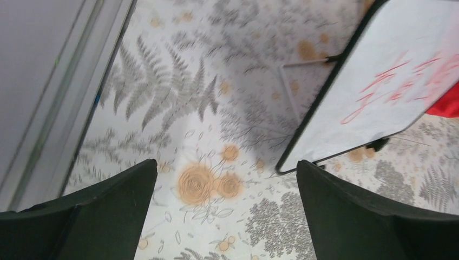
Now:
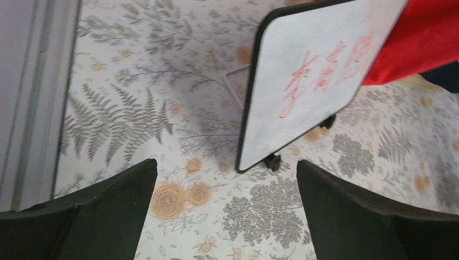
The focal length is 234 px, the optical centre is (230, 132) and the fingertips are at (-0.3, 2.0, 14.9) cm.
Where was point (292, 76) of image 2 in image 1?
[375, 77]
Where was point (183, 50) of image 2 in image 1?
[245, 29]
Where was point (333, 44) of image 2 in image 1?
[429, 52]
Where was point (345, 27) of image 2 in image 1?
[450, 35]
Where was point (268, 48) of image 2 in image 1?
[373, 32]
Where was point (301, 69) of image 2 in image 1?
[387, 71]
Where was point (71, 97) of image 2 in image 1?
[122, 46]
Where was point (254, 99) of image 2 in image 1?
[330, 92]
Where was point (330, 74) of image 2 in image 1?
[408, 88]
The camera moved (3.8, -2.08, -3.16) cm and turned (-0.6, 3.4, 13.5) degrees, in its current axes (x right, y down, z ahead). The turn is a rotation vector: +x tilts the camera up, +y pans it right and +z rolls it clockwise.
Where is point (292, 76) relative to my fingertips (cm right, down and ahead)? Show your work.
Same point in image 1: (375, 77)
Lens distortion: small
Without the rotation = (375, 77) rotated by (0.6, -3.4, -13.5) degrees = (341, 46)
Parallax in x = 341 - 292 = 49 px
Pixels from centre = 341 - 230 = 111 px
Depth = (focal length * move right - pixels from centre * move ahead) / parallax = (234 * 3.8 - 111 * (-3.16)) / 49 = (889.2 - (-350.76)) / 49 = 1239.96 / 49 = 25.3 cm
Right of the camera = (x - centre x) * depth / focal length = (292 - 230) * 25.3 / 234 = 6.7 cm
Down from the camera = (y - centre y) * depth / focal length = (76 - 132) * 25.3 / 234 = -6.1 cm
From the fingertips = (right, down, depth) - fingertips = (6.7, -6.1, 25.3) - (-0.3, 2.0, 14.9) = (7.0, -8.1, 10.4) cm
Between the fingers? no
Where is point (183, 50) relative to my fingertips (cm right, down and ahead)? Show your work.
Same point in image 1: (245, 29)
Lens distortion: small
Without the rotation = (245, 29) rotated by (0.6, -3.4, -13.5) degrees = (206, 27)
Parallax in x = 206 - 183 = 23 px
Pixels from centre = 206 - 230 = -24 px
Depth = (focal length * move right - pixels from centre * move ahead) / parallax = (234 * 3.8 - (-24) * (-3.16)) / 23 = (889.2 - 75.84) / 23 = 813.36 / 23 = 35.4 cm
Right of the camera = (x - centre x) * depth / focal length = (183 - 230) * 35.4 / 234 = -7.1 cm
Down from the camera = (y - centre y) * depth / focal length = (50 - 132) * 35.4 / 234 = -12.4 cm
From the fingertips = (right, down, depth) - fingertips = (-7.1, -12.4, 35.4) - (-0.3, 2.0, 14.9) = (-6.8, -14.4, 20.5) cm
Between the fingers? no
